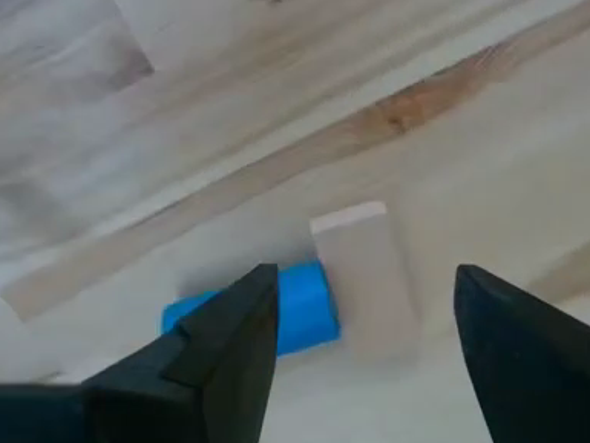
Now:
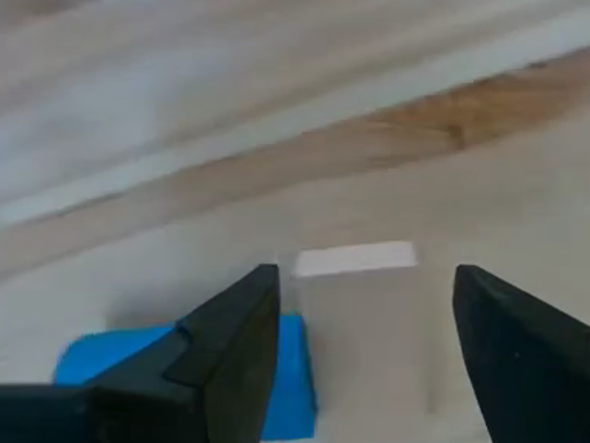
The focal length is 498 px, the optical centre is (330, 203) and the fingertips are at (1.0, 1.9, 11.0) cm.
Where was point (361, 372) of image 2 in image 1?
[365, 293]
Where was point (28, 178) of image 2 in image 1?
[114, 202]
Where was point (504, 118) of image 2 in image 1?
[429, 108]
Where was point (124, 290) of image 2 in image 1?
[192, 268]
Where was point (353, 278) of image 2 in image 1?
[349, 228]
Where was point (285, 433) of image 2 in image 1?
[320, 337]
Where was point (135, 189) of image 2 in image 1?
[190, 196]
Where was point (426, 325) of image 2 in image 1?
[404, 254]
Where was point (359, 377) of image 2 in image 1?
[365, 297]
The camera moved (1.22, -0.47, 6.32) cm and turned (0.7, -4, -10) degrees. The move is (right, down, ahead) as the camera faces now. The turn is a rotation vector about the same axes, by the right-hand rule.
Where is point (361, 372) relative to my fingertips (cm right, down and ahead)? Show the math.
Match in image 1: (365, 293)
Lens distortion: small
Corrected for the turn = (365, 293) rotated by (-0.7, 4, 10) degrees = (383, 308)
Disparity in y = 308 − 372 = -64 px
Pixels from centre = 308 − 203 = 105 px
Depth = (focal length × move down − pixels from centre × move ahead) ÷ disparity = (498 × (-0.47) − 105 × 6.32) ÷ (-64) = (-234.06 − 663.6) ÷ (-64) = -897.66 ÷ (-64) = 14.0 cm
Right of the camera = (x − centre x) × depth ÷ focal length = (361 − 330) × 14.0 ÷ 498 = 0.9 cm
Down from the camera = (y − centre y) × depth ÷ focal length = (372 − 203) × 14.0 ÷ 498 = 4.8 cm
Offset = (right, down, depth) − fingertips = (0.9, 4.8, 14.0) − (1.0, 1.9, 11.0) = (-0.1, 2.9, 3.0) cm
Would the fingertips close on that exact spot? no
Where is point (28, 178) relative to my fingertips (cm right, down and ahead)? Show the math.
Match in image 1: (114, 202)
Lens distortion: small
Corrected for the turn = (114, 202) rotated by (-0.7, 4, 10) degrees = (157, 175)
Disparity in x = 157 − 28 = 129 px
Pixels from centre = 157 − 330 = -173 px
Depth = (focal length × move right − pixels from centre × move ahead) ÷ disparity = (498 × 1.22 − (-173) × 6.32) ÷ 129 = (607.56 − (-1093.36)) ÷ 129 = 1700.92 ÷ 129 = 13.2 cm
Right of the camera = (x − centre x) × depth ÷ focal length = (28 − 330) × 13.2 ÷ 498 = -8.0 cm
Down from the camera = (y − centre y) × depth ÷ focal length = (178 − 203) × 13.2 ÷ 498 = -0.7 cm
Offset = (right, down, depth) − fingertips = (-8.0, -0.7, 13.2) − (1.0, 1.9, 11.0) = (-9.0, -2.6, 2.2) cm
Would the fingertips close on that exact spot? no
